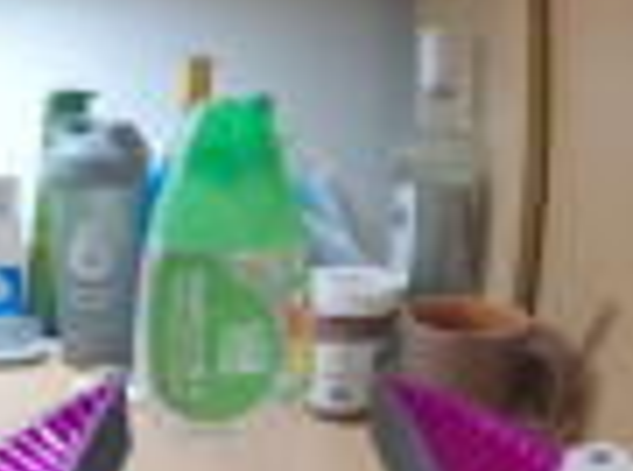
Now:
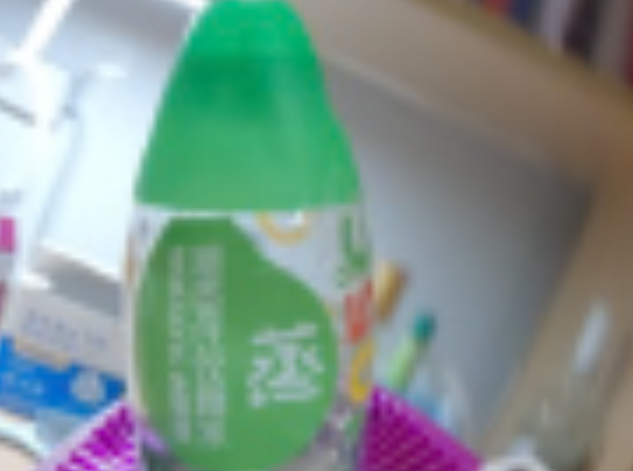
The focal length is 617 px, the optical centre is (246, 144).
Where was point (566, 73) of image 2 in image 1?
out of view
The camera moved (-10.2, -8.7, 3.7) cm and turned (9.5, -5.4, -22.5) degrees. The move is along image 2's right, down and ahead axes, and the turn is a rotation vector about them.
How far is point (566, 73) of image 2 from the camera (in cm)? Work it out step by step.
In image 1: out of view, so can't triangulate
Depth by eye: about 40.7 cm
